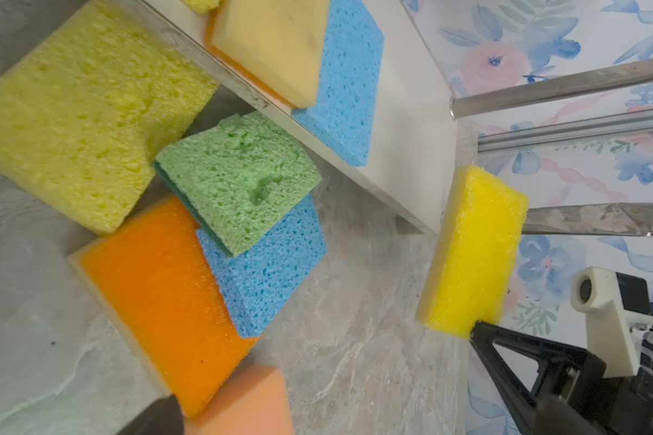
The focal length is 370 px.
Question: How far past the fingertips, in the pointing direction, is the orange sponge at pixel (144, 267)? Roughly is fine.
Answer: Around 110 millimetres.

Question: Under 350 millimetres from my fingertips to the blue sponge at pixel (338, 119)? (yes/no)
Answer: Yes.

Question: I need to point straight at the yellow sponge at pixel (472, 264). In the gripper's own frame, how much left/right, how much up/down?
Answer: 90 millimetres to the right and 73 millimetres down.

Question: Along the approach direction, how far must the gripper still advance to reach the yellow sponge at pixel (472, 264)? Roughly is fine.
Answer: Around 167 millimetres.

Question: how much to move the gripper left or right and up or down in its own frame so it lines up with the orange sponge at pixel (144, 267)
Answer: 117 millimetres to the left and 33 millimetres down.

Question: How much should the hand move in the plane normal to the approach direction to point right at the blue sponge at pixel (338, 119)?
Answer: 10 millimetres to the left and 22 millimetres up.

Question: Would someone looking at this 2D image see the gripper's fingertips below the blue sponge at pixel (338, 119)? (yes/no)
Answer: Yes.

